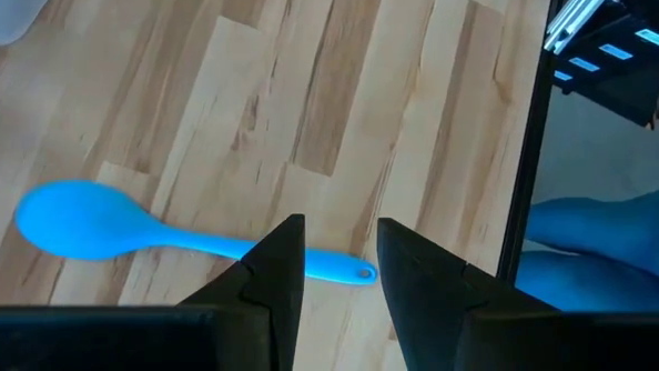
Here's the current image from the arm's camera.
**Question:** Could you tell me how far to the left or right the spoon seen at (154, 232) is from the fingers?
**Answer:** Looks like 4.9 inches left.

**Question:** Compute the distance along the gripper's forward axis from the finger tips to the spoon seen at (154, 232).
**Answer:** Around 5.5 inches to go.

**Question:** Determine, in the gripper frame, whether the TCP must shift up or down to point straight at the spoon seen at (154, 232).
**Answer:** It's down in the gripper's frame.

